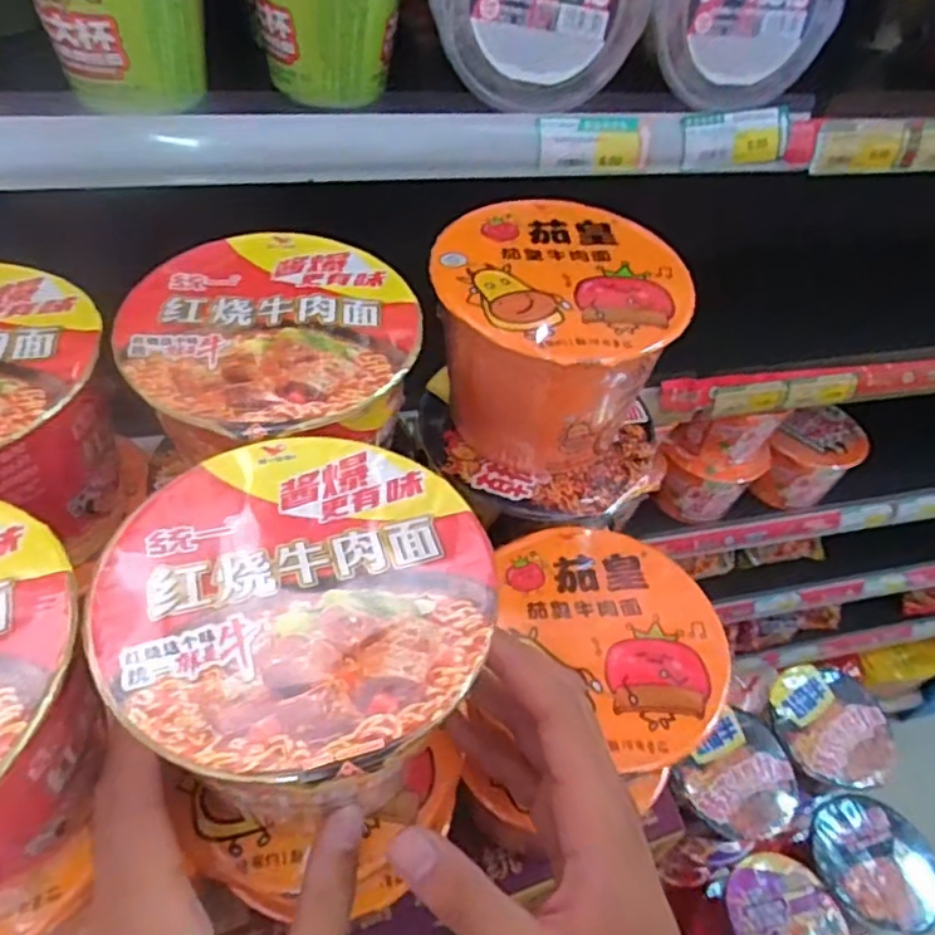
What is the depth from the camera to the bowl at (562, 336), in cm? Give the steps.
Edge pixels: (553, 199), (553, 473)
Physical size across the line of sight ≈ 15.6 cm
Size in the image = 473 − 199 = 274 px
Focal length ≈ 720 px
Depth = focal length × physical size ÷ size in the image = 720 × 15.6 ÷ 274 = 41.0 cm
